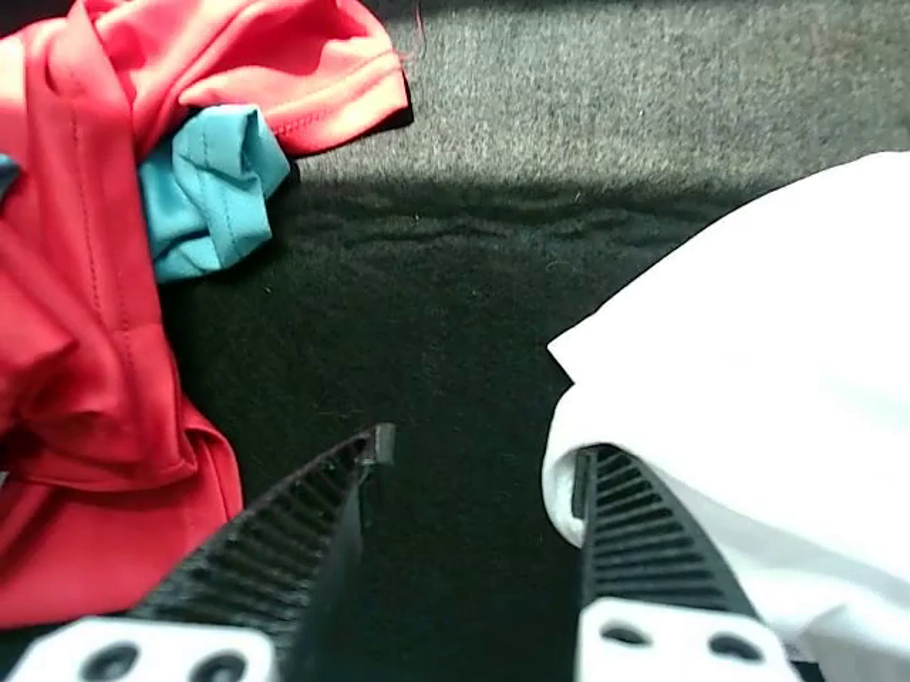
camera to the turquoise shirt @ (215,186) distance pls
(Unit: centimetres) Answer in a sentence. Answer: The turquoise shirt @ (215,186) is at a depth of 20.6 centimetres.
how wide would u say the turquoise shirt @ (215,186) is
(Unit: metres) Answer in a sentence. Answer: To fit around the turquoise shirt @ (215,186), the fingers should spread 0.046 metres.
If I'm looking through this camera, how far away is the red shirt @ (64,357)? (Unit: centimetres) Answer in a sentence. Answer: In camera coordinates, the red shirt @ (64,357) has a depth of 16.0 centimetres.
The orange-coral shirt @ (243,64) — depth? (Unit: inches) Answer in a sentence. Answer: From the viewpoint of this photo, the orange-coral shirt @ (243,64) is 8.2 inches away.
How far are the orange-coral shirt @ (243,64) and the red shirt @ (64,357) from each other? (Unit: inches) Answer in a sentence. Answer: As the crow flies, the orange-coral shirt @ (243,64) to the red shirt @ (64,357) is 4.2 inches.
